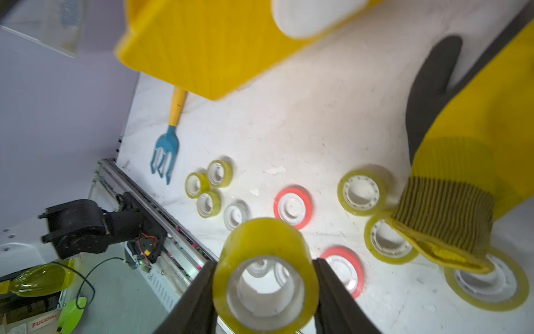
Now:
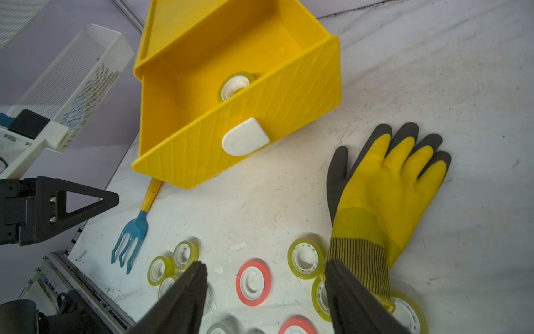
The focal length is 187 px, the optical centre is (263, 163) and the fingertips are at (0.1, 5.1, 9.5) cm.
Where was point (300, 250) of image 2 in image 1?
[353, 183]
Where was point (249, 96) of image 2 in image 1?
out of view
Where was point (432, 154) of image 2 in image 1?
out of view
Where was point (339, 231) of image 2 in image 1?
[426, 168]
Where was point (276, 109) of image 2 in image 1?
out of view
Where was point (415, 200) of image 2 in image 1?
out of view
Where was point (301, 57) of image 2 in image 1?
out of view
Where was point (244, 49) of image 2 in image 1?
out of view
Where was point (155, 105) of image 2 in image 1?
out of view
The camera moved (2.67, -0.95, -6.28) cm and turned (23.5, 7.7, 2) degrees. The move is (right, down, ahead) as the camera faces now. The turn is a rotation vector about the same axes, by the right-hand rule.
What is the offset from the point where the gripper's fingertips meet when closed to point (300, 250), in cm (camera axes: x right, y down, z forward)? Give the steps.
Same point in image 1: (353, 183)
Lens distortion: small
Without the rotation = (353, 183) rotated by (-23.5, -7.7, -2) degrees = (335, 262)
Parallax in x = 335 − 300 = 35 px
Pixels from centre = 335 − 263 = 72 px
Depth = (focal length × move right − pixels from centre × move ahead) / parallax = (187 × 2.67 − 72 × (-6.28)) / 35 = (499.29 − (-452.16)) / 35 = 951.45 / 35 = 27.2 cm
Right of the camera ≈ 5.3 cm
Down from the camera ≈ 11.8 cm
Offset = (right, down, depth) − fingertips = (5.3, 11.8, 27.2) − (0.1, 5.1, 9.5) = (5.2, 6.7, 17.7) cm
If I closed now, would that point be between the fingertips? no
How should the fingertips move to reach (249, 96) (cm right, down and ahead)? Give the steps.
Same point in image 1: out of view, so can't triangulate
Estimated depth ≈ 13.6 cm
Right of the camera ≈ -1.0 cm
Down from the camera ≈ -4.5 cm
Offset = (right, down, depth) − fingertips = (-1.0, -4.5, 13.6) − (0.1, 5.1, 9.5) = (-1.1, -9.6, 4.1) cm
If I closed now, would that point be between the fingertips? no
